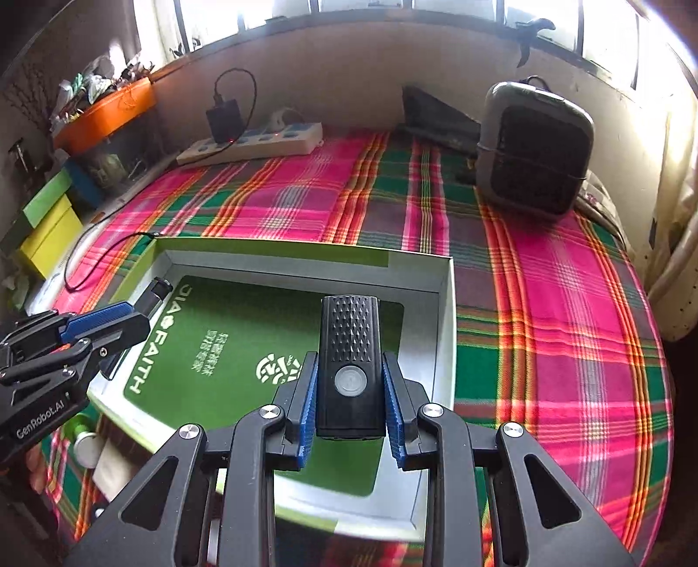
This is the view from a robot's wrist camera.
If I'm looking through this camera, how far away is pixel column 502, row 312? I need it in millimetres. 166 mm
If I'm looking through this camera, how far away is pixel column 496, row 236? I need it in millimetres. 213 mm
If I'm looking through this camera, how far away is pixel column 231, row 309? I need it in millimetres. 181 mm
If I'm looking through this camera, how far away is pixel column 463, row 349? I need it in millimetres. 154 mm
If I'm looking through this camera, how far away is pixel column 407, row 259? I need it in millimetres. 156 mm
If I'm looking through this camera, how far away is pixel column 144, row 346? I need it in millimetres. 165 mm
